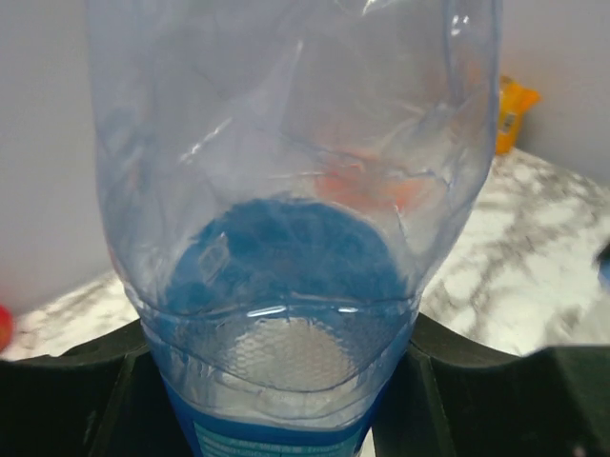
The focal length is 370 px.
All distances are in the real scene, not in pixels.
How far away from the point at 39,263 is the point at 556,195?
86.9 cm

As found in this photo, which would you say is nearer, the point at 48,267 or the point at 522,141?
the point at 48,267

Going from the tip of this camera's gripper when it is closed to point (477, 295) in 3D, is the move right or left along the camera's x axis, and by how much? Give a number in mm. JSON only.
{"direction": "right", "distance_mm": 250}

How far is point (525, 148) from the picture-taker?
0.824m

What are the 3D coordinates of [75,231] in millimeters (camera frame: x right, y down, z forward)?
(-349, -2, 558)

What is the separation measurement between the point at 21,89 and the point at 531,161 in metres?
0.852

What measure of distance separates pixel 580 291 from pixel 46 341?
77.0 centimetres

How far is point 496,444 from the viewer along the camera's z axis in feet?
0.147

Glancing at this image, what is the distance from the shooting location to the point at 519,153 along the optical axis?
77.7 centimetres

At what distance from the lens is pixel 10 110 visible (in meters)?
0.429

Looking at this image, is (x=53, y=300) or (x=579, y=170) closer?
(x=53, y=300)

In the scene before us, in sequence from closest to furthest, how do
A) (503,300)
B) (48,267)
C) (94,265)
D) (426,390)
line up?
(426,390) < (503,300) < (48,267) < (94,265)

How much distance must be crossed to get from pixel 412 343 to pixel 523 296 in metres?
0.533

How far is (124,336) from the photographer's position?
0.083m

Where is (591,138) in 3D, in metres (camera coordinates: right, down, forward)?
(0.547, -0.182, 0.711)

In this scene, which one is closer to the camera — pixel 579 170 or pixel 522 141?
pixel 579 170

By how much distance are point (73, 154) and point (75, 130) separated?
34 millimetres

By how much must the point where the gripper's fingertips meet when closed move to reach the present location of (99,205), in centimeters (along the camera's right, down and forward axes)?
(-29.4, -5.9, 38.6)

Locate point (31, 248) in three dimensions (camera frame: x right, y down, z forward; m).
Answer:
(-0.398, 0.022, 0.532)

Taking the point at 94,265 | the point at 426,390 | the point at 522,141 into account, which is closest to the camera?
the point at 426,390

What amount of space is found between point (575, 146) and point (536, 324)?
45.1 centimetres

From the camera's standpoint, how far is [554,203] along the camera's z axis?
2.163ft

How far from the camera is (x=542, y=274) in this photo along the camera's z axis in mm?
550

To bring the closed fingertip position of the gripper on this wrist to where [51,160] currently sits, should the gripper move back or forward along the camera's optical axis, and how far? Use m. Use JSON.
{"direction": "forward", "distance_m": 0.335}

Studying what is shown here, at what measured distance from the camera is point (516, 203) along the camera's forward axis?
66.7cm

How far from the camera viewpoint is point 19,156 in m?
0.460

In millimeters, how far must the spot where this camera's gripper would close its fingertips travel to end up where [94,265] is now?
573
